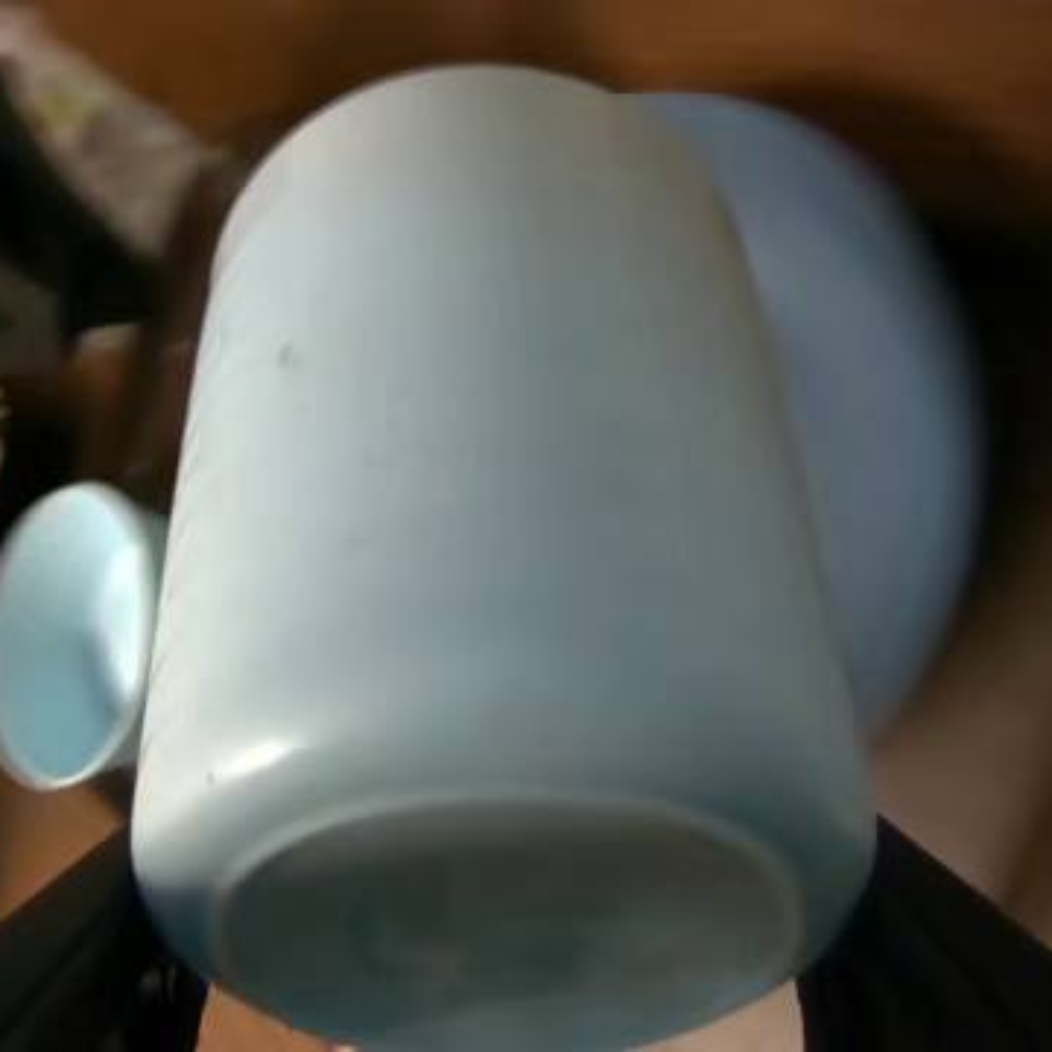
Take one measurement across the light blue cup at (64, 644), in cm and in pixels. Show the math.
True size ≈ 12.1 cm
Opposite edges: (45, 786), (86, 482)
Size in pixels = √((86 - 45)² + (786 - 482)²) = 307 px
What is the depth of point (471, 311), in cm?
8.3
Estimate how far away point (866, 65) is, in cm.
26.5
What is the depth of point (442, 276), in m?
0.085
